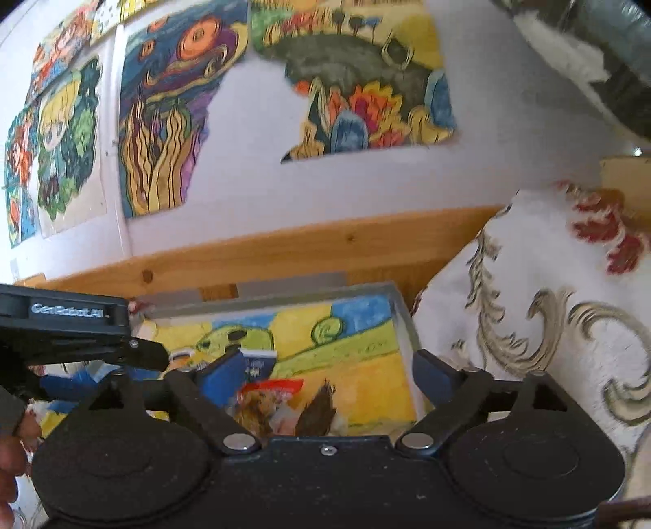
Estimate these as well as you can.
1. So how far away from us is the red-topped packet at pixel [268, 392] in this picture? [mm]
223 mm
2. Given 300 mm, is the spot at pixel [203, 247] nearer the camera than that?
no
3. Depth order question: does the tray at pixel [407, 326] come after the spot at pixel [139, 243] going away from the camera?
no
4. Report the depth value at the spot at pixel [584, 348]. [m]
0.113 m
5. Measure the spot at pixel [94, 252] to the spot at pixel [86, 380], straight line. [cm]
31.5 cm
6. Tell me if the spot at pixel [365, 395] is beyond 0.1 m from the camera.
yes
